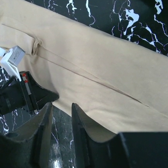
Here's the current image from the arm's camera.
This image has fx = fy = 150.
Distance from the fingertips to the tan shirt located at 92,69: 25.0 centimeters.
